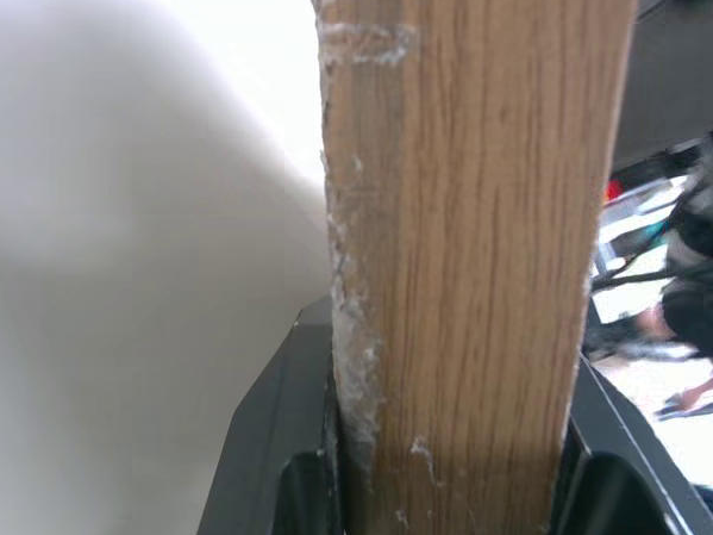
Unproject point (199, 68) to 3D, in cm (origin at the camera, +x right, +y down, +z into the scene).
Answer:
(-4.7, -6.0, 14.1)

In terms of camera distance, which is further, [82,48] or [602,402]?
[82,48]

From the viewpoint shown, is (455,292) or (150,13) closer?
(455,292)

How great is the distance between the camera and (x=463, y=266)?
0.185 feet

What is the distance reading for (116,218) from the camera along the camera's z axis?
0.107 m

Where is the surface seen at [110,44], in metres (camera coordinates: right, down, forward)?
(-0.063, -0.057, 0.120)

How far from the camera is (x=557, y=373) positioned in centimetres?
5.7

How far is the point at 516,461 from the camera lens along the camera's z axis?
0.197 feet

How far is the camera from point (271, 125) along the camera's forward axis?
157 millimetres

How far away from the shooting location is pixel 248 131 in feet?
0.487

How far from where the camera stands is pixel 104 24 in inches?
4.74

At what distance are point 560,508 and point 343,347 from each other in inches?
1.42

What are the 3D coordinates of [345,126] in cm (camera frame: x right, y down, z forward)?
(-0.1, -1.7, 5.6)

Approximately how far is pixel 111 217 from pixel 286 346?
0.060 metres

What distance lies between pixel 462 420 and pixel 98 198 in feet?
0.303

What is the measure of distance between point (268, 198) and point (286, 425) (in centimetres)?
9.6

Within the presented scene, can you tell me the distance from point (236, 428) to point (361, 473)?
1.8 centimetres

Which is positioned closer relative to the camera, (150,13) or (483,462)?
(483,462)

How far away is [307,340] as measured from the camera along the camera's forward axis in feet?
0.241

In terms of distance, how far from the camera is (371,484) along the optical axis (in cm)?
6.3

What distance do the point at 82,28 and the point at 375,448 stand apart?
0.121 m
